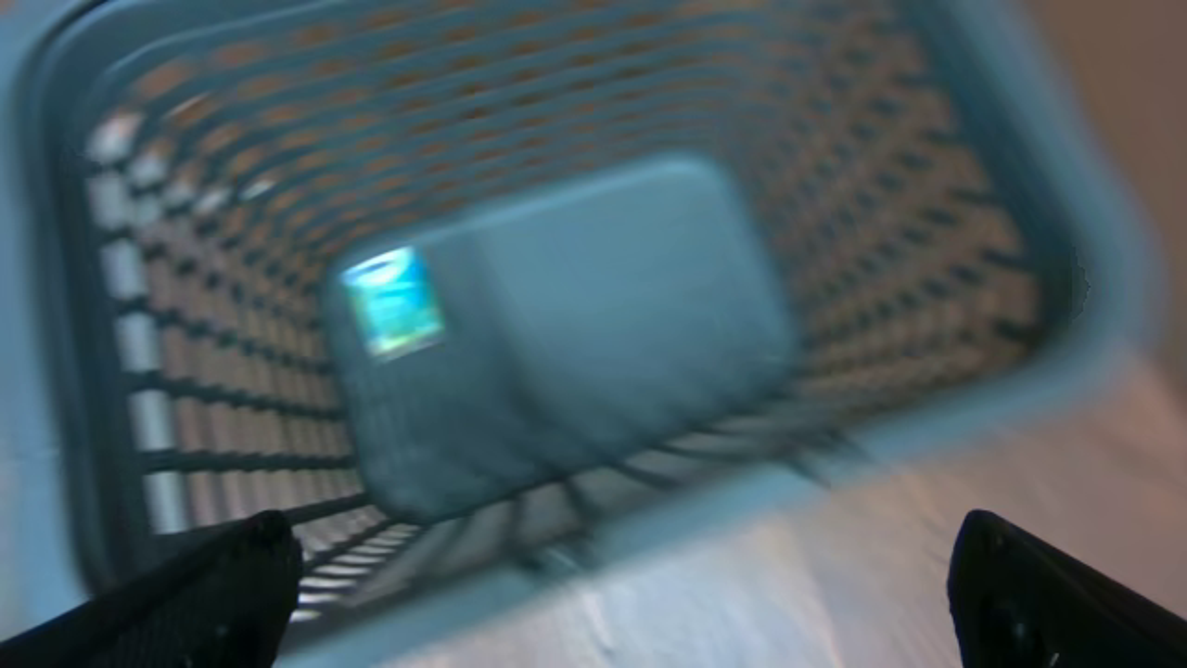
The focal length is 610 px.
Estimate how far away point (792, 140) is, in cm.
42.8
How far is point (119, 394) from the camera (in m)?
0.234
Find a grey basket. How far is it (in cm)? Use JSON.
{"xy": [776, 154], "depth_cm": 45.2}
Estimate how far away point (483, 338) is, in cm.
47.7
